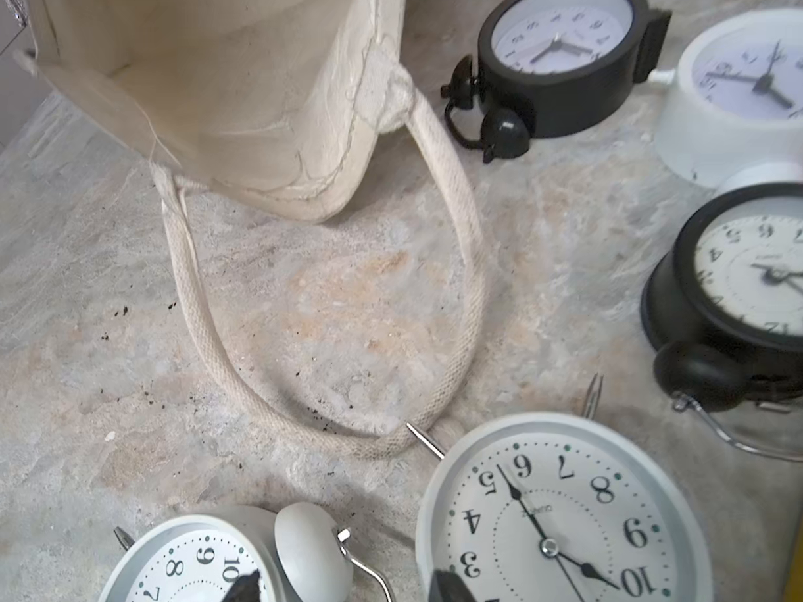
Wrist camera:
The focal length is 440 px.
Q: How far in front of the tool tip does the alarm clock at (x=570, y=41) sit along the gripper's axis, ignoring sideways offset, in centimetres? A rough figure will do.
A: 28cm ahead.
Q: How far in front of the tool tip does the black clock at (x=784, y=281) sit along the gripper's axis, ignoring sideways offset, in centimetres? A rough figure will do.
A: 12cm ahead.
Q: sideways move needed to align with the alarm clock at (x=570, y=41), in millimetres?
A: From here, 145mm right.
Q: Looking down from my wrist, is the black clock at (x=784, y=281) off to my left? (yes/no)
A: no
